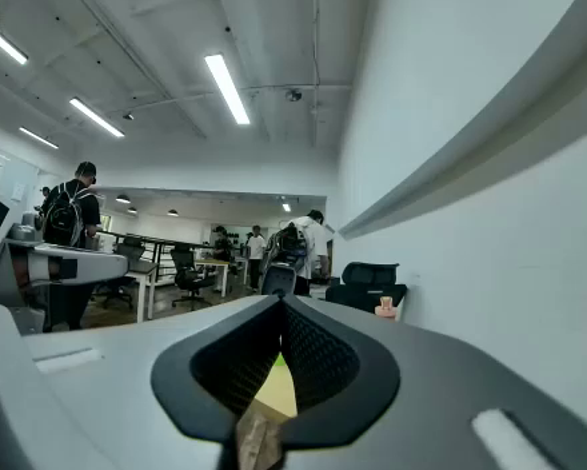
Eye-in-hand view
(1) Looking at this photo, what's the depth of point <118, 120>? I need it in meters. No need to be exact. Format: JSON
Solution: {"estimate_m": 3.10}
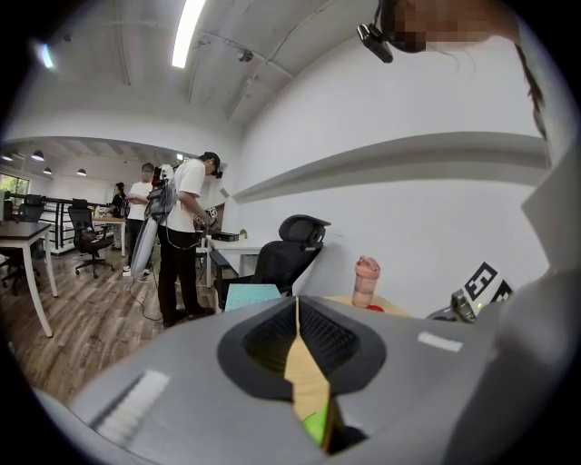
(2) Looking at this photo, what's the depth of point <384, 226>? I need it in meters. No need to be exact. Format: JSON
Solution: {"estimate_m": 0.67}
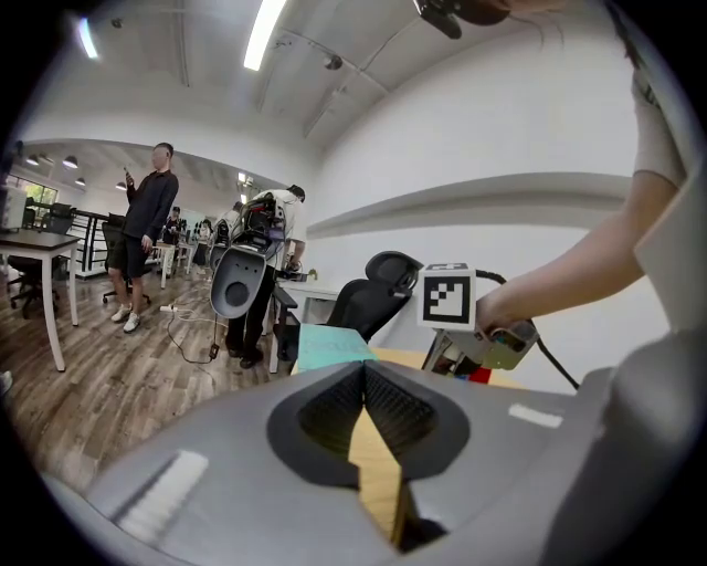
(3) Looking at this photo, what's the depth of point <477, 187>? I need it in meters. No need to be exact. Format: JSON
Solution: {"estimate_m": 0.63}
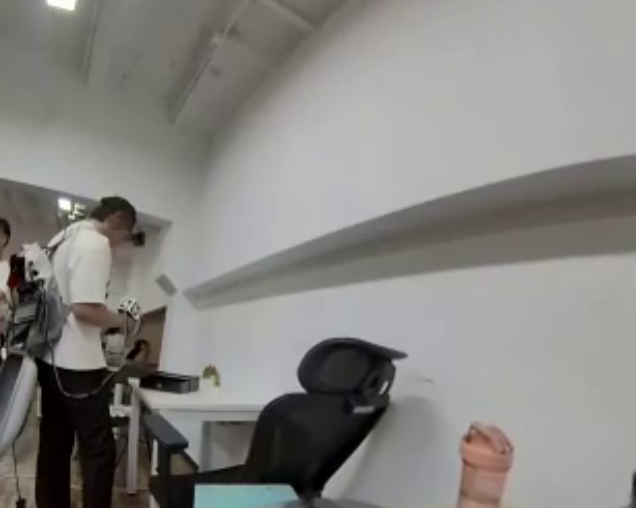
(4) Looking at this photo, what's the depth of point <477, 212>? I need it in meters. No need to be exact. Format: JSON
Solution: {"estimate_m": 0.90}
